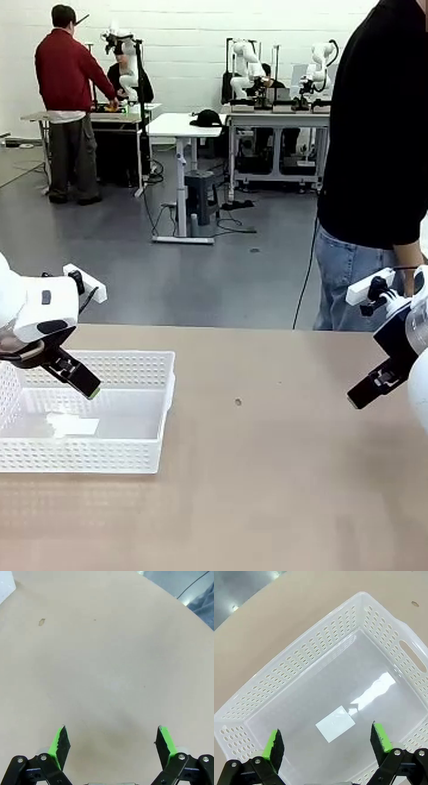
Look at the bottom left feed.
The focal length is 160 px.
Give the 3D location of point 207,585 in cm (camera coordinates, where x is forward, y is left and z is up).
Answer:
(152.9, -125.0, 118.8)

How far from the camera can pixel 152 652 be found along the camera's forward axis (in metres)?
0.28

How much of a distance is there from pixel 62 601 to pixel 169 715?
0.29 meters

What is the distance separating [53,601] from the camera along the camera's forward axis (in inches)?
10.88

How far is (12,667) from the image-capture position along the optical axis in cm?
24.3

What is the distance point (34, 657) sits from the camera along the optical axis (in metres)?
0.25

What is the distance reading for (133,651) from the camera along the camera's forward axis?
0.27 metres

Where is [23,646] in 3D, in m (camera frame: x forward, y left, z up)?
(0.253, 0.144, 0.056)

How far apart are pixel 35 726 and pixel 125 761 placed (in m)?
0.15

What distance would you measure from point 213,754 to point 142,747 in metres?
0.17

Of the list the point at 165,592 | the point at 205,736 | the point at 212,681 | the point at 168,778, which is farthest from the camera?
the point at 165,592

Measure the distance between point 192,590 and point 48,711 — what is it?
6.278 feet

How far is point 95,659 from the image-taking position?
0.26 meters

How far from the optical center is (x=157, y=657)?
276 mm

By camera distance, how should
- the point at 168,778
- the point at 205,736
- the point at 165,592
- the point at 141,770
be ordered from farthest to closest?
the point at 165,592 → the point at 205,736 → the point at 141,770 → the point at 168,778

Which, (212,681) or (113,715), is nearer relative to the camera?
(113,715)

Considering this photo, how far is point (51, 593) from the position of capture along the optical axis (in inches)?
11.04

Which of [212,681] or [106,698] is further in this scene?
[212,681]

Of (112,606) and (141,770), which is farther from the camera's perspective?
(112,606)

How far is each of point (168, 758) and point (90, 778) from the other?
0.18 m

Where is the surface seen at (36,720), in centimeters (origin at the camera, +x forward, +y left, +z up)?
(23.1, 11.0, -6.6)

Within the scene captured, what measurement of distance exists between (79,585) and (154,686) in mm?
247

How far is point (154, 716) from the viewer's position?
0.25 meters
